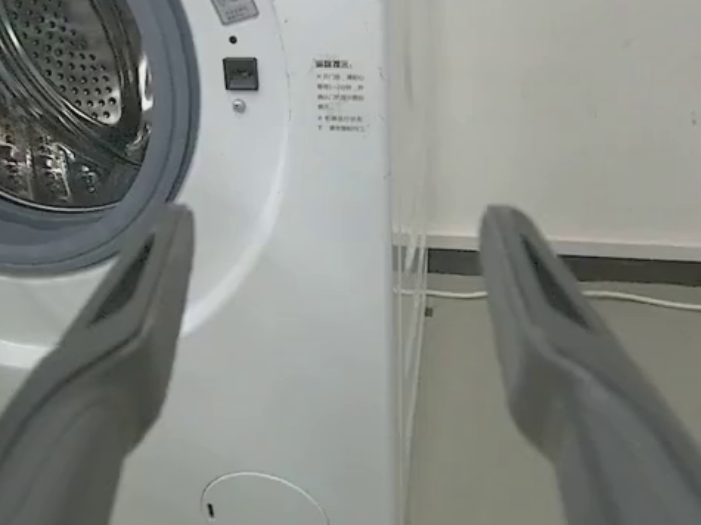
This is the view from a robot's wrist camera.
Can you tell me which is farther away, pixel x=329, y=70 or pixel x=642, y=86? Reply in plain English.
Between pixel x=329, y=70 and pixel x=642, y=86, the one lying at greater depth is pixel x=642, y=86.
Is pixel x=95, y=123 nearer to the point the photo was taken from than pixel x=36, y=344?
Nope
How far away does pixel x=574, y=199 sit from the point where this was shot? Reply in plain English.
Relative to the camera, pixel x=574, y=199 sits at a depth of 1034 mm.
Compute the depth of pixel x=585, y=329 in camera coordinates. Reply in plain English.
Relative to the camera, pixel x=585, y=329 sits at a depth of 89 mm.
